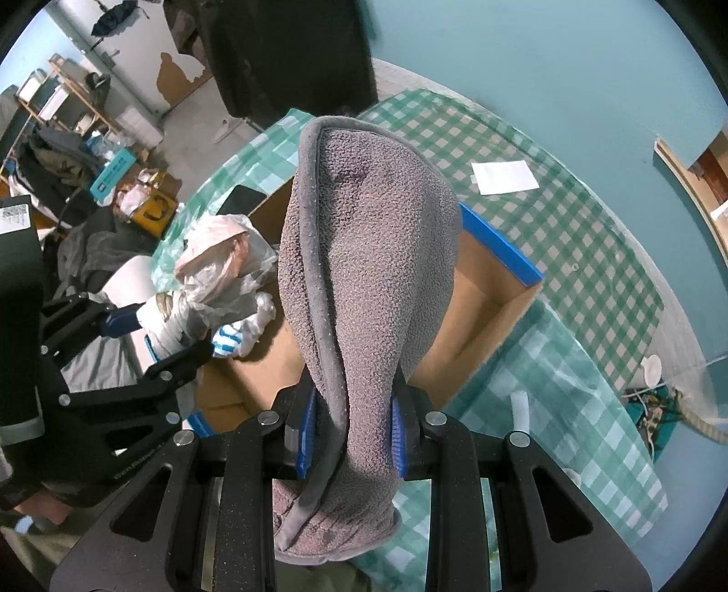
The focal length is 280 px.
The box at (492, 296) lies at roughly 28.0 centimeters from the camera.
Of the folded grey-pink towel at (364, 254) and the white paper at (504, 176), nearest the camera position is the folded grey-pink towel.
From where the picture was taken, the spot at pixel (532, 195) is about 63.0 centimeters away.
